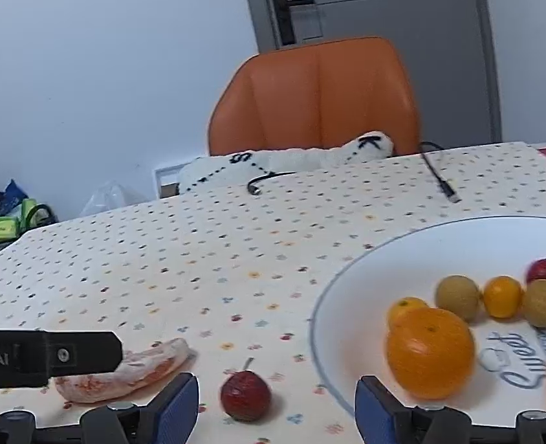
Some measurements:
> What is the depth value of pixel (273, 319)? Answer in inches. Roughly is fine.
12 inches
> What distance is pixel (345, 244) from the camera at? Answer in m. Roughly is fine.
0.39 meters
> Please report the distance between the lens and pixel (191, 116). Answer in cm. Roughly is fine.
183 centimeters
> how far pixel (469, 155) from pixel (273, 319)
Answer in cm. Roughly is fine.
37 centimeters
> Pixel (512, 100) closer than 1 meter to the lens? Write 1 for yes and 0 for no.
0
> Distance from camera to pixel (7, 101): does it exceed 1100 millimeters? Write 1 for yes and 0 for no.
1
